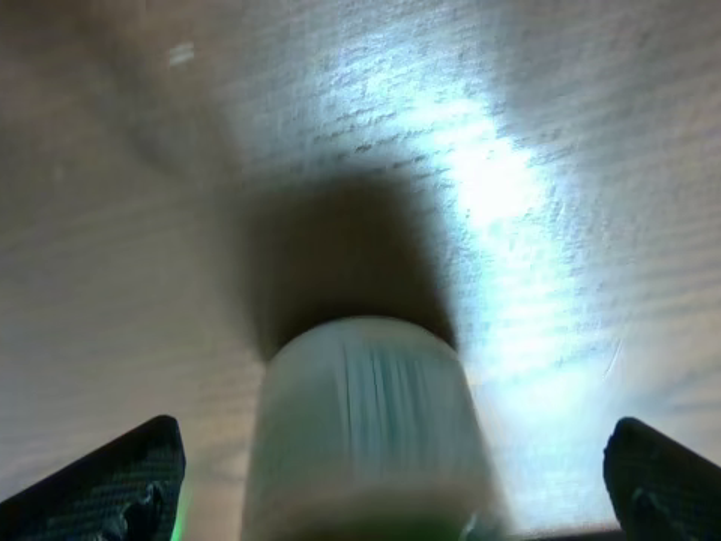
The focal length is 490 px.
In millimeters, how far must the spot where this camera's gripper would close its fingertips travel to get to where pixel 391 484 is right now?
19

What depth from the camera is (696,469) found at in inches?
2.69

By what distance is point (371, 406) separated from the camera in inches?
4.74

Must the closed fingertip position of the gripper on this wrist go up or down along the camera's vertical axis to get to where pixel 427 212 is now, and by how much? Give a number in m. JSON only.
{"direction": "up", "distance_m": 0.048}

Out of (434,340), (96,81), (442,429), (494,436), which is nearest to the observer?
(96,81)

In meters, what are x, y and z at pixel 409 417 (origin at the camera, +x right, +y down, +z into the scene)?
(0.012, 0.036, 0.120)

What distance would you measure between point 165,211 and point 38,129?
0.03 metres

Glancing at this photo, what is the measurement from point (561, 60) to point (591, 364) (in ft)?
0.37

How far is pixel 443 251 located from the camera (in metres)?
0.13

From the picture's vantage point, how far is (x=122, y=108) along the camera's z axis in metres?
0.10

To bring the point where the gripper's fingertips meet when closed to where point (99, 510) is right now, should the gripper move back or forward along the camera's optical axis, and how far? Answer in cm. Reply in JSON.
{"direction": "back", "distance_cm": 2.1}

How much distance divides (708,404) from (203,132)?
0.21 meters

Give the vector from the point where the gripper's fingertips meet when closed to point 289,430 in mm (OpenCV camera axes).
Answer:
(-22, 6, 27)

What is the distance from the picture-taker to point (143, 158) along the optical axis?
0.11m

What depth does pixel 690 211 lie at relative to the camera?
119mm

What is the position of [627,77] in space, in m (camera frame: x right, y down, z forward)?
(0.054, -0.039, 0.096)

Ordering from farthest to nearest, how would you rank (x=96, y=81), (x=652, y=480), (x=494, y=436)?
(x=494, y=436) > (x=96, y=81) > (x=652, y=480)

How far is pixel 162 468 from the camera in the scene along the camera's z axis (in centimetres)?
9.3

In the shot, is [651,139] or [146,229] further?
[146,229]

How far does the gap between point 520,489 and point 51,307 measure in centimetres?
22.1

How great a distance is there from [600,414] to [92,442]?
208 millimetres

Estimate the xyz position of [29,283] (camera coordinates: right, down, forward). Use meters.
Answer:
(-0.092, 0.004, 0.141)

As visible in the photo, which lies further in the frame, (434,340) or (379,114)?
(434,340)

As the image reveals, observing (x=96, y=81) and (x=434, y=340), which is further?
(x=434, y=340)

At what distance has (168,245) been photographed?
130 mm

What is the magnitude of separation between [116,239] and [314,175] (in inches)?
2.21

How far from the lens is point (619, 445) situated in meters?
0.09
